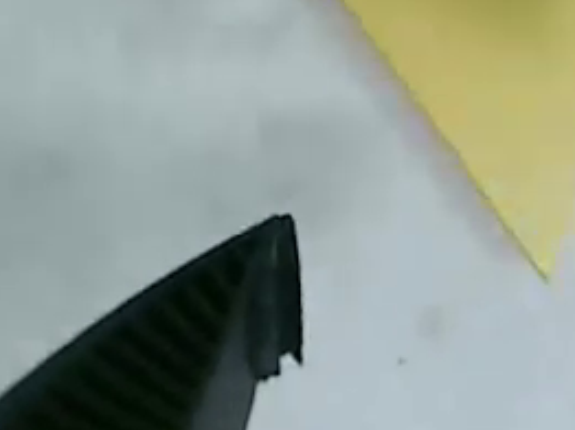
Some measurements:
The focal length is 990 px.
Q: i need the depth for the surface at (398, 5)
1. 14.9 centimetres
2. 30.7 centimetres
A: 1
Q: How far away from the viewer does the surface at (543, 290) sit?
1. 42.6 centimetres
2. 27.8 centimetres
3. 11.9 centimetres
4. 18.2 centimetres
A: 4
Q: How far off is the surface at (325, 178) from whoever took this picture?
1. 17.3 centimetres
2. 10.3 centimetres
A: 1
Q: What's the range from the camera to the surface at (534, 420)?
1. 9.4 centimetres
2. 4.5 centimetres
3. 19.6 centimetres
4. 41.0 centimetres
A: 3
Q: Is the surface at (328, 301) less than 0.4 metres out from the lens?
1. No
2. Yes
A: 2
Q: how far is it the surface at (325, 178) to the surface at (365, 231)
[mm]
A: 13 millimetres
